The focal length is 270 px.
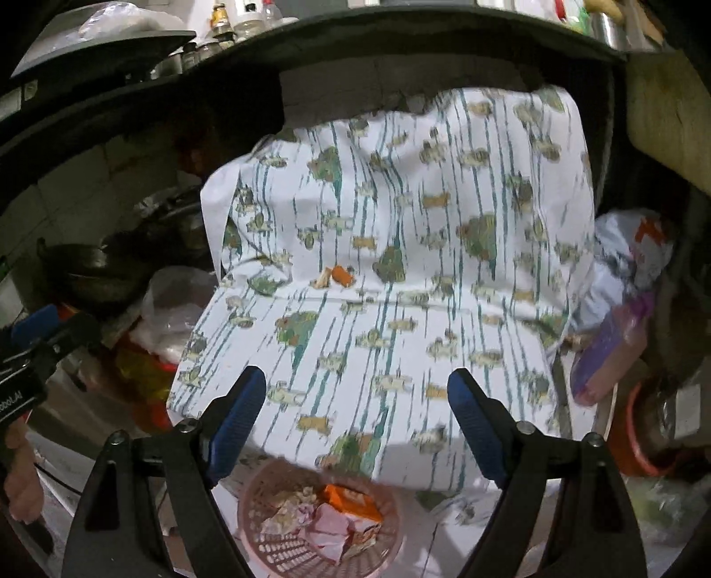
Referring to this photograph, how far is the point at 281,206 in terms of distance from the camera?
451 mm

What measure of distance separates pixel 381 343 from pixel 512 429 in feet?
1.04

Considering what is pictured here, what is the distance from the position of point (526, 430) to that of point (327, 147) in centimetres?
50.5

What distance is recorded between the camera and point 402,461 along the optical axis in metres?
0.25

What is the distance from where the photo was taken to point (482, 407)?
0.08 m

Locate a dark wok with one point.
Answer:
(89, 271)

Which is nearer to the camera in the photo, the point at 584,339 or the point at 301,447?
the point at 301,447

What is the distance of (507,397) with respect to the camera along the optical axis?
0.29m

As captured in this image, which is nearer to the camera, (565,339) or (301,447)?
(301,447)

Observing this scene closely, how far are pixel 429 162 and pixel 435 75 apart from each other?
16.10 inches

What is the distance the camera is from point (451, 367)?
340mm

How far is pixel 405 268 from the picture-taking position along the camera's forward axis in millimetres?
447

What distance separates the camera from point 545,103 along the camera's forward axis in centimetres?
23.4

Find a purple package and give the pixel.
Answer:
(609, 351)

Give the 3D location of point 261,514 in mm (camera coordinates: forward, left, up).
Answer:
(319, 152, -354)

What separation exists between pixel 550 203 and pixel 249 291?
0.54 m

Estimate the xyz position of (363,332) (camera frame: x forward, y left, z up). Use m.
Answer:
(0.401, -0.013, -0.053)

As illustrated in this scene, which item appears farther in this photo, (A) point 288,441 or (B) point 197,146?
(B) point 197,146

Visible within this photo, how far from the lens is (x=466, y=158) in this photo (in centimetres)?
31.0
